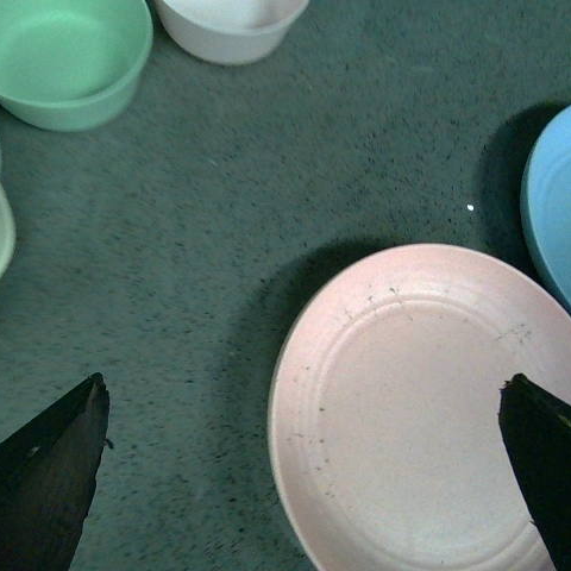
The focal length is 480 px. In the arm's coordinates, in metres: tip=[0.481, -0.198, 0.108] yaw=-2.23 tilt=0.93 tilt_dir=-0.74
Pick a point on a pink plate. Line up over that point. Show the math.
Pink plate: at (394, 475)
Where the gripper would land: (231, 455)
Gap right in the image ≈ 0.098 m
Gap up in the image ≈ -0.009 m
Image right, in the arm's axes = (cos(yaw), sin(yaw)) = (cos(-2.23), sin(-2.23)) = (-0.612, -0.790)
Image up, in the arm's axes = (-sin(yaw), cos(yaw)) = (0.790, -0.612)
Move = gap right · image right + gap up · image up = 0.098 · (-0.612, -0.790) + (-0.009) · (0.790, -0.612) = (-0.067, -0.072) m
Target = tip + move = (0.481, -0.198) + (-0.067, -0.072) = (0.414, -0.270) m
Distance to move = √((-0.067)² + (-0.072)²) = 0.098 m
Lined up before the move (within 0.02 m)? 0.098 ≥ 0.02, so no
